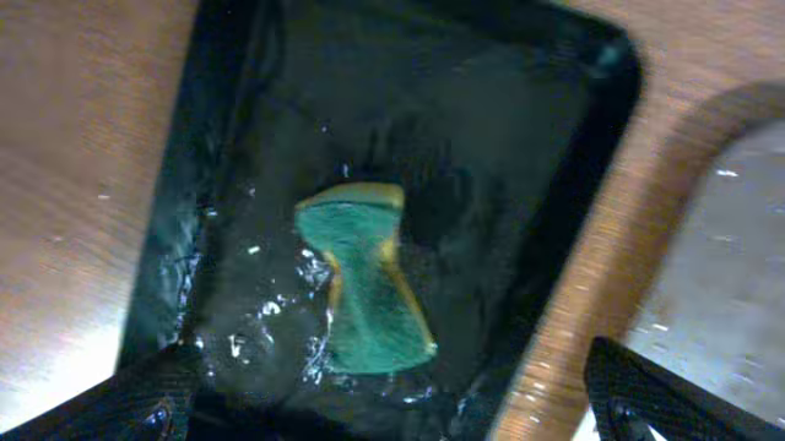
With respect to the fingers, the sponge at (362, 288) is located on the left.
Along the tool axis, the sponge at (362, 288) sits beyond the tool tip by 8.8 cm.
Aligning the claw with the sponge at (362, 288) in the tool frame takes 1.5 cm left and 4.2 cm down.
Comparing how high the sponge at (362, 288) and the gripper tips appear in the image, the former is higher.
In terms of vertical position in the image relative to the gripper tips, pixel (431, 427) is further down.
